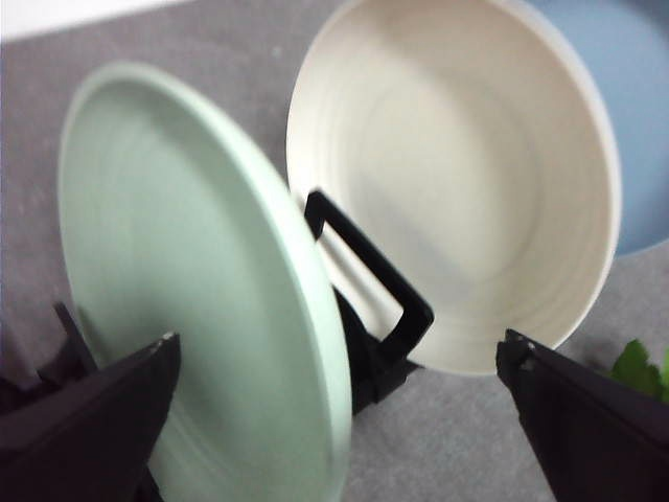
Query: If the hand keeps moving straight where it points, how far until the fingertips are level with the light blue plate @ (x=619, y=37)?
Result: 23.8 centimeters more.
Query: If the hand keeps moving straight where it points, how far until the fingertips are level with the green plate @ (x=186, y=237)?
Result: 7.9 centimeters more.
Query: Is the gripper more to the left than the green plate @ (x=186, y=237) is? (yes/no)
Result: No.
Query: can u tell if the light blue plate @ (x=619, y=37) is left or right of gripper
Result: For the light blue plate @ (x=619, y=37), it's right.
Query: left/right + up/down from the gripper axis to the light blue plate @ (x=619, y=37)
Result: You'd move 18.8 centimeters right and 9.5 centimeters up.
